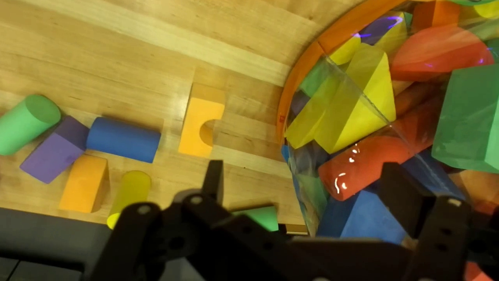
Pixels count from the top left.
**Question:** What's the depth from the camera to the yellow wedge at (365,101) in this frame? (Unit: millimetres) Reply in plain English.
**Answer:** The picture puts the yellow wedge at (365,101) at a depth of 241 millimeters.

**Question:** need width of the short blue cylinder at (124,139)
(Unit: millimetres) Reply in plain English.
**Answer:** Side to side, the width of the short blue cylinder at (124,139) is about 39 millimeters.

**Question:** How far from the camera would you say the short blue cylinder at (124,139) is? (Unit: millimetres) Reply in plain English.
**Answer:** Looking through the camera, the short blue cylinder at (124,139) is about 321 millimeters away.

